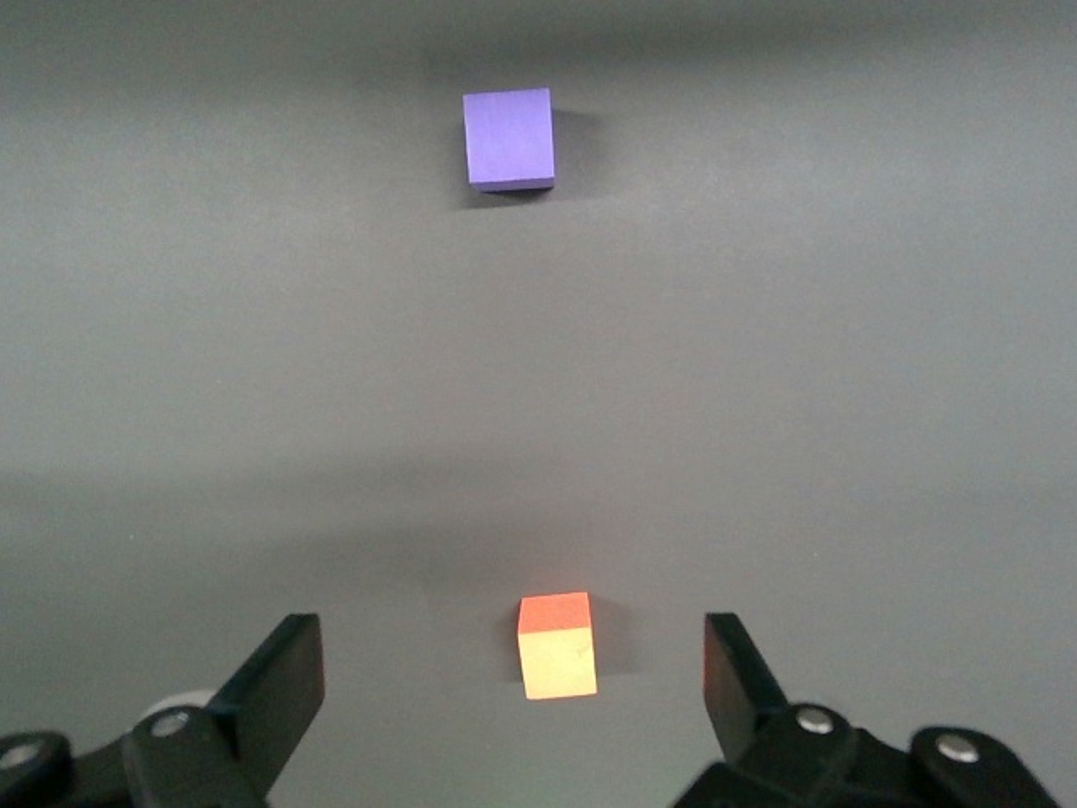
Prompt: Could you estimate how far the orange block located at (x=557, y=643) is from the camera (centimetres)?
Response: 54.3 cm, roughly.

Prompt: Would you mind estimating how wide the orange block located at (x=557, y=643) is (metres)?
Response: roughly 0.063 m

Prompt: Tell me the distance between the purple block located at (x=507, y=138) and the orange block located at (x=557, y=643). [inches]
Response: Looks like 15.7 in.

